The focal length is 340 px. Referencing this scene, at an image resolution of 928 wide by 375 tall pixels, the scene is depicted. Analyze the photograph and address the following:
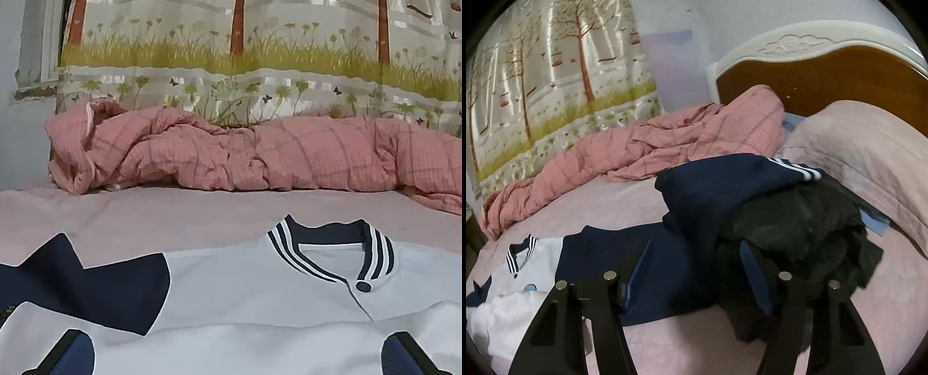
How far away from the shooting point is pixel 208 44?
3.616 feet

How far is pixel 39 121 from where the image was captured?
1155 millimetres

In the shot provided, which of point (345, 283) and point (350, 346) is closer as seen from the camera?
point (350, 346)

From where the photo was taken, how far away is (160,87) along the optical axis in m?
1.07

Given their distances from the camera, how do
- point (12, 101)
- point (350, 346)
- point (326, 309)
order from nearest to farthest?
point (350, 346) → point (326, 309) → point (12, 101)

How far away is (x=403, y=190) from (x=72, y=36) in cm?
111.4

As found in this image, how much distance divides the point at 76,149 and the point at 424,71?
44.65 inches

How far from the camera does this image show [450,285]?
346mm

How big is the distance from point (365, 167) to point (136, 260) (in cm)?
66.7

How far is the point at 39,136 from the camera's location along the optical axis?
1163 mm

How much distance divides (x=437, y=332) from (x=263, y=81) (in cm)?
94.7

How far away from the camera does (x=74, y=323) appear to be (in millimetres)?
199

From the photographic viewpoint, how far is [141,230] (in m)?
0.51

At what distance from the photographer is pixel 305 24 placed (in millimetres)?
979

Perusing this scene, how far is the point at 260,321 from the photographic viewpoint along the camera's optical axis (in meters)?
0.28

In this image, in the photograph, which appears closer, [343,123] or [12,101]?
[343,123]

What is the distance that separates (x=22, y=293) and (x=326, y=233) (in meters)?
0.40

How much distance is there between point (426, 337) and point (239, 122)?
0.94 metres

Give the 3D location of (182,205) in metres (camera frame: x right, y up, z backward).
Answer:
(-0.094, -0.034, -0.663)

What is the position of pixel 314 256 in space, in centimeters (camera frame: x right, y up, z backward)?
(10.9, -8.8, -43.1)

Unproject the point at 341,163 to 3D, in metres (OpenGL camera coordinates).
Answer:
(0.277, 0.065, -0.836)

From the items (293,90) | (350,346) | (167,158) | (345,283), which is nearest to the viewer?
(350,346)

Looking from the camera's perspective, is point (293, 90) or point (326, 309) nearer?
point (326, 309)
